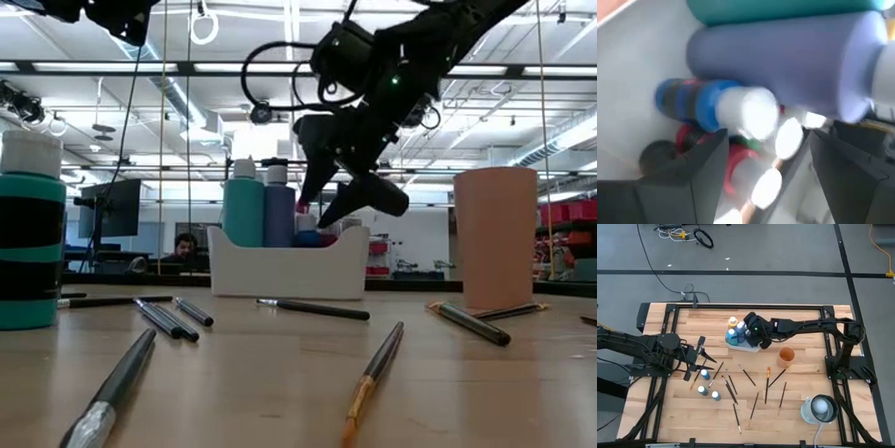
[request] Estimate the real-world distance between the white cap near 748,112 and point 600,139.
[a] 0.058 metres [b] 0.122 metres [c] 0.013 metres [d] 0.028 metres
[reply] b
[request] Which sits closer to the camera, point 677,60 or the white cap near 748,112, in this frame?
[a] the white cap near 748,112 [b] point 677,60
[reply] a
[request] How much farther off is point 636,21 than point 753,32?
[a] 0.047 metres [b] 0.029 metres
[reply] b
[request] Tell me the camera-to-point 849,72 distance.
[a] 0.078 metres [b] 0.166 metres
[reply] a
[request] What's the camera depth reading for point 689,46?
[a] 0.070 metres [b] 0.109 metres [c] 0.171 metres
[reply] c
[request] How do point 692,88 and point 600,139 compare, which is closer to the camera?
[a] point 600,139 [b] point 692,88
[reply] b
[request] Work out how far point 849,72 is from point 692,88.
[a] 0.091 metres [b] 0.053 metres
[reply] a
